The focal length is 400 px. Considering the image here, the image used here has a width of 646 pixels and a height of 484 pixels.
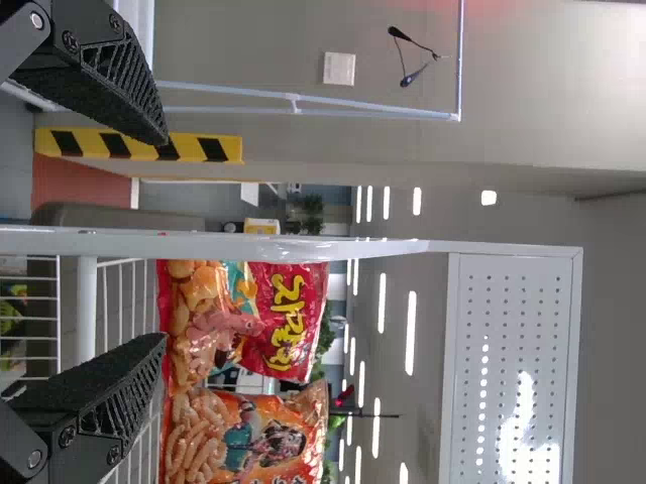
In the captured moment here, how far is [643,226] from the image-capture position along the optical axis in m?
1.938

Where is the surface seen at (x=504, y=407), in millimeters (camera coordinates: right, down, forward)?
(250, 234, 541)

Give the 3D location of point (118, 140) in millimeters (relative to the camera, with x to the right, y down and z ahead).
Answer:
(-786, -377, 1519)

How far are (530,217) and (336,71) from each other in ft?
6.243

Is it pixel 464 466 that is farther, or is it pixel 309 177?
pixel 309 177

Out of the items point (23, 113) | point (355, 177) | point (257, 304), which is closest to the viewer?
point (257, 304)

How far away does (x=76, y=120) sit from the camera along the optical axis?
1505 mm

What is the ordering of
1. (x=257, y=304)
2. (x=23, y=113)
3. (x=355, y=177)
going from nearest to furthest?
(x=257, y=304)
(x=23, y=113)
(x=355, y=177)

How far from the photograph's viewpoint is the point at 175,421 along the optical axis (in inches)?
16.56

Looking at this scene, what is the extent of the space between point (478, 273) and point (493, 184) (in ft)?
5.515

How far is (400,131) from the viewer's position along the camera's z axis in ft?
5.150

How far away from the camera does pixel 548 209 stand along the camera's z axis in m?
2.583

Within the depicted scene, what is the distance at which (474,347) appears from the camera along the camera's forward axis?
1.760 ft

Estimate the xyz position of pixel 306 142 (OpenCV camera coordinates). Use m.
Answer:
(-0.063, -0.376, 1.562)

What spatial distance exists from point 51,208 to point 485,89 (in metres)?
1.562

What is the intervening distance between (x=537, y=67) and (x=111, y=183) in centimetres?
207.1

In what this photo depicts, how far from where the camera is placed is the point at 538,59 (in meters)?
1.583

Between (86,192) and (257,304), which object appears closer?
(257,304)

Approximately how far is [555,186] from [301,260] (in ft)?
6.933

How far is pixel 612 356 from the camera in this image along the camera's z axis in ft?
6.722

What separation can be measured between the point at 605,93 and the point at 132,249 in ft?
6.340

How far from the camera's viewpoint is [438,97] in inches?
61.76
